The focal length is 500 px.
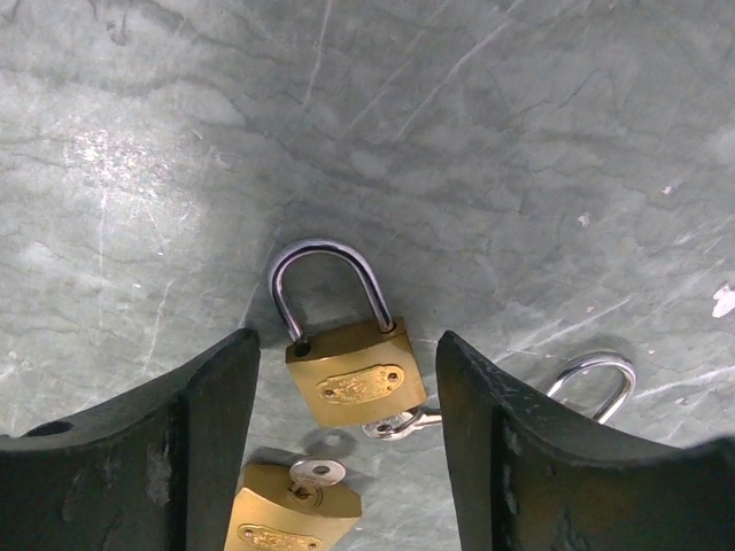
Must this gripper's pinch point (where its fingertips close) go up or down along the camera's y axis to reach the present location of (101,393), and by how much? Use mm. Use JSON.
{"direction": "down", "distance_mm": 20}

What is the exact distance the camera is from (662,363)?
17.2 cm

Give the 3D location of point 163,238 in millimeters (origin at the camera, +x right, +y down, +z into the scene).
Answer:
(-54, -10, 130)

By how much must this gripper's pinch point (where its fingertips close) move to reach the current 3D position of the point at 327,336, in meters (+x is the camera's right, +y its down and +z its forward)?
(-0.005, 0.000, 0.000)

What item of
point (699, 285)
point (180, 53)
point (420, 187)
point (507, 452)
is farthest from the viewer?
point (699, 285)

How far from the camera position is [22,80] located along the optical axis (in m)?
0.11

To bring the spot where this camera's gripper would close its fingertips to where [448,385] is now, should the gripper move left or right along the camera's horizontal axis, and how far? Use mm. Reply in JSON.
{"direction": "right", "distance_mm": 27}

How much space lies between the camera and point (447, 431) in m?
0.12

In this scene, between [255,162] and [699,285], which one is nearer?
[255,162]

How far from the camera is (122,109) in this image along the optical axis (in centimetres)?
11.2

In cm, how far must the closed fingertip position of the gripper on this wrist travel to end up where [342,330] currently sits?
0.2

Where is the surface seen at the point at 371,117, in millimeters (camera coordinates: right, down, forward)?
(1, -37, 117)

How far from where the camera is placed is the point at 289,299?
0.474ft

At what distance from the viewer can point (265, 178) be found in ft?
0.41

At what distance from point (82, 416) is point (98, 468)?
0.03m

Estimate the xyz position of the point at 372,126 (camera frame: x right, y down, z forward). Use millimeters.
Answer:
(1, -35, 119)

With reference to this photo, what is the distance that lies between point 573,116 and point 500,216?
0.03 metres

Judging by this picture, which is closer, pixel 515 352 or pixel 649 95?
pixel 649 95

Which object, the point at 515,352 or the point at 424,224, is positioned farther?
the point at 515,352

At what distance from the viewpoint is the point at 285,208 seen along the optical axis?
0.13 meters

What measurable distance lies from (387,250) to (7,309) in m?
0.11

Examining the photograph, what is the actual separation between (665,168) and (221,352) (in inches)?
4.87

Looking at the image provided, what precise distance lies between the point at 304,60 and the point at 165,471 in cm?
8.7

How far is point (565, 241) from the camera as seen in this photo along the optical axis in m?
0.14

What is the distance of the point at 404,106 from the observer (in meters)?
0.12

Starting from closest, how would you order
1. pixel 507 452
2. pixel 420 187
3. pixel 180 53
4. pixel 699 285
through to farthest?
pixel 507 452 < pixel 180 53 < pixel 420 187 < pixel 699 285

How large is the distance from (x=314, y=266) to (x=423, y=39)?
0.06 m
